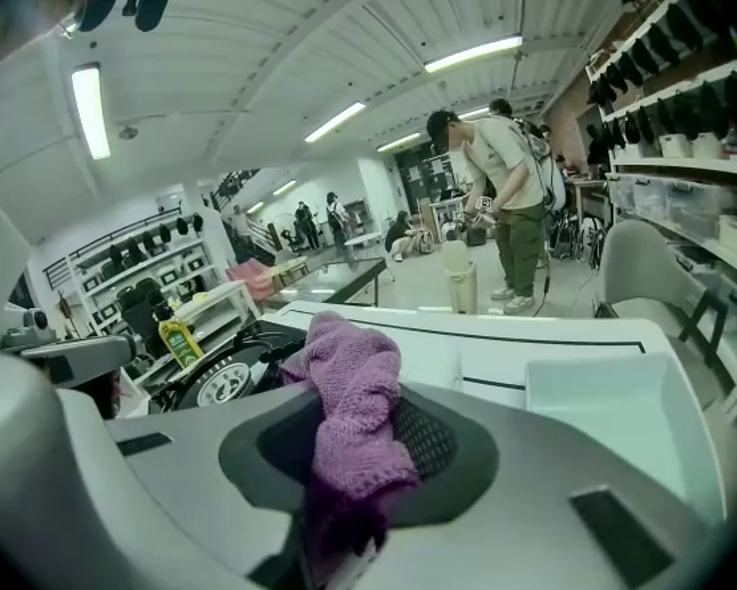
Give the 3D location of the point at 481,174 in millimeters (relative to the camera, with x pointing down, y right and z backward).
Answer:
(-879, 849, -1231)

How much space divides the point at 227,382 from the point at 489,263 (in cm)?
273.7

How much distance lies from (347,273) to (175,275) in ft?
8.90

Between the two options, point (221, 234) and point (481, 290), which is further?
point (221, 234)

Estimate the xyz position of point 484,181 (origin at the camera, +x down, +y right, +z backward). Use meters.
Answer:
(-0.847, 0.885, -1.267)

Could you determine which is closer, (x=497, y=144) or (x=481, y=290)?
(x=497, y=144)

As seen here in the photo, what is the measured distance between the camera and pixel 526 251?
3.792ft

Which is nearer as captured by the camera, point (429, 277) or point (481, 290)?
point (481, 290)

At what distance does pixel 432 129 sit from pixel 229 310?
384.2 centimetres

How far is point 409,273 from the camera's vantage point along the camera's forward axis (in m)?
2.79

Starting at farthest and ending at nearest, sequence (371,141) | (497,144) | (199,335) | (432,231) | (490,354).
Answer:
(371,141) → (432,231) → (199,335) → (497,144) → (490,354)

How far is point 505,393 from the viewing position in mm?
180

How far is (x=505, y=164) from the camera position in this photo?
3.110 feet

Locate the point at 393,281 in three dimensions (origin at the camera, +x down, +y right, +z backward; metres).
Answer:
(-0.188, 0.345, -2.714)

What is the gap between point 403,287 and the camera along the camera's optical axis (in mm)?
2437

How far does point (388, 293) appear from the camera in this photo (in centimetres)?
242.7

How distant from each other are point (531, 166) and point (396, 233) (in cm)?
258.6

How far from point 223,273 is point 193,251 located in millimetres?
626

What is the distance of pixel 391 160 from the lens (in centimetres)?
453.6

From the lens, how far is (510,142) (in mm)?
829

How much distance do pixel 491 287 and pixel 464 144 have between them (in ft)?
4.41

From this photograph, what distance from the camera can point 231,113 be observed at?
1.62 meters

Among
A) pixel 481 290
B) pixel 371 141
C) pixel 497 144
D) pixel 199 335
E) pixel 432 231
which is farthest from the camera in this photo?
pixel 371 141
